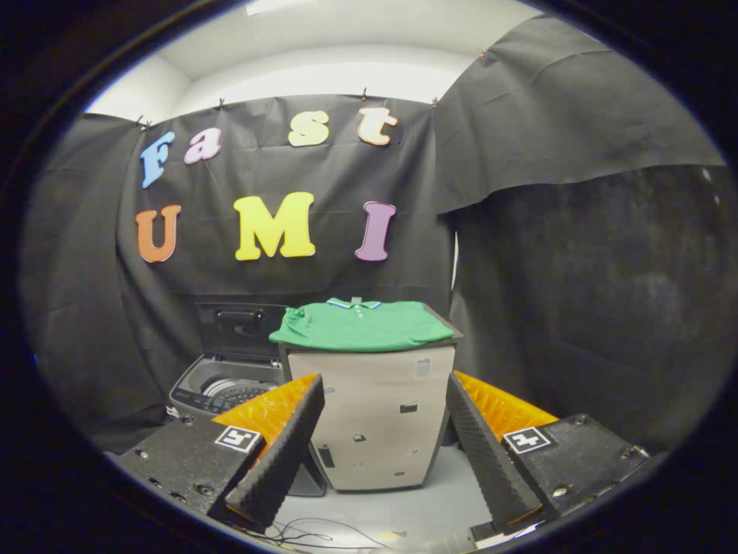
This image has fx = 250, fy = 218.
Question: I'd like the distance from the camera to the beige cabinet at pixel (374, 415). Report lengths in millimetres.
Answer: That's 494 millimeters.

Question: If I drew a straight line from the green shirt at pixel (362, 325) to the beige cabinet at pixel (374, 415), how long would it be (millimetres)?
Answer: roughly 254 millimeters

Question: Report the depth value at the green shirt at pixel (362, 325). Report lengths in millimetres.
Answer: Close to 549 millimeters.

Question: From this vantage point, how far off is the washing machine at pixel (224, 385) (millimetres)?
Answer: It's 643 millimeters away.

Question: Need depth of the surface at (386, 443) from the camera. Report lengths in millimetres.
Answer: Approximately 515 millimeters.

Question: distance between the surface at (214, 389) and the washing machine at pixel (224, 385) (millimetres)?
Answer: 43 millimeters

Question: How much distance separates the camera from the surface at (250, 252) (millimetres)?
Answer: 1010 millimeters, roughly.

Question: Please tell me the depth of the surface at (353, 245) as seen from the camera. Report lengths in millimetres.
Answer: Around 1072 millimeters.

